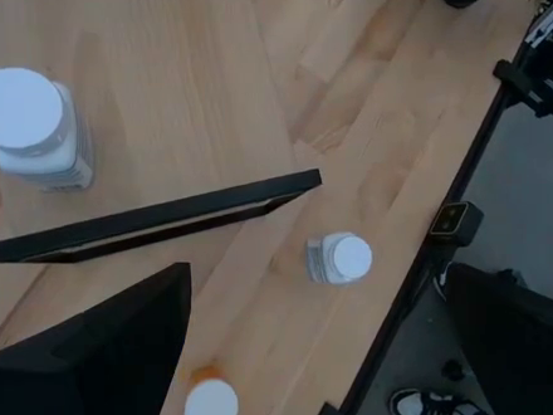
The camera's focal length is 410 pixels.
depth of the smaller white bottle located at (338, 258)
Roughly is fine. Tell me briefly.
Estimated at 15 in.
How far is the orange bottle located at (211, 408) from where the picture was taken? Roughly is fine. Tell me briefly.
Estimated at 14 in.
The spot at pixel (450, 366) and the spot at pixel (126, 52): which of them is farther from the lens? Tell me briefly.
The spot at pixel (450, 366) sits farther back.
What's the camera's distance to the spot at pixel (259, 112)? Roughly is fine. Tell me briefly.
That's 12 in.
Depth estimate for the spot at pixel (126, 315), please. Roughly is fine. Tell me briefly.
Roughly 3 in from the viewpoint.
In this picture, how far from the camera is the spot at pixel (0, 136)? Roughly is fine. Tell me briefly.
Its depth is about 7 in.
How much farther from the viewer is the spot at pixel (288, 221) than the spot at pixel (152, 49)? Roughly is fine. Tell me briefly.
by 6 in
